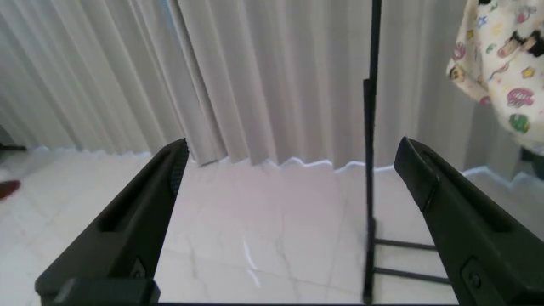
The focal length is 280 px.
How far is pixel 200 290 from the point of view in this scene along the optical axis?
1.143 m

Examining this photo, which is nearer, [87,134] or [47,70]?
[47,70]

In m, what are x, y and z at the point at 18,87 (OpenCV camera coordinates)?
(-2.111, -0.568, 2.266)

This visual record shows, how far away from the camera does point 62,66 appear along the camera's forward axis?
1977mm

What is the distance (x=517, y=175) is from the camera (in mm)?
1323

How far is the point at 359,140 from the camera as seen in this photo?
1565mm

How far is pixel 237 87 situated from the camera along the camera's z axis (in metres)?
1.565

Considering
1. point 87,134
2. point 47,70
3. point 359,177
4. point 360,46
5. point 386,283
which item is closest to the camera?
point 386,283

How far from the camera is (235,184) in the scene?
1683 mm

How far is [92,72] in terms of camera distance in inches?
75.65

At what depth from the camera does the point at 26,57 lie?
202.8 cm

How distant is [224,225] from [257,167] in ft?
1.613

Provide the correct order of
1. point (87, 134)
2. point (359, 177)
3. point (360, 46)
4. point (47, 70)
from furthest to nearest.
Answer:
1. point (87, 134)
2. point (47, 70)
3. point (359, 177)
4. point (360, 46)

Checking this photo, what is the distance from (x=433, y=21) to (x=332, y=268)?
3.653 feet

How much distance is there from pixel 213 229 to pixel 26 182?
6.194ft

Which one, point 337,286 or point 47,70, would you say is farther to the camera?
point 47,70

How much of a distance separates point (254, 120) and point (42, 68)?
1736mm

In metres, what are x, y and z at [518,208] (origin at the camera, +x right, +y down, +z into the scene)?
(1.090, 0.233, 1.192)

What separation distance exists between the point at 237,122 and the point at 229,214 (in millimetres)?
579

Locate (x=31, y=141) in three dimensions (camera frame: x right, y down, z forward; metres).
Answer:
(-2.383, -0.142, 2.705)

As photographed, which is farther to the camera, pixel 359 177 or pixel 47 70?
pixel 47 70

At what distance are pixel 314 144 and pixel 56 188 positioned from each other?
1950mm

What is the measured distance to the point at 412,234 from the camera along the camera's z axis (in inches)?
46.47
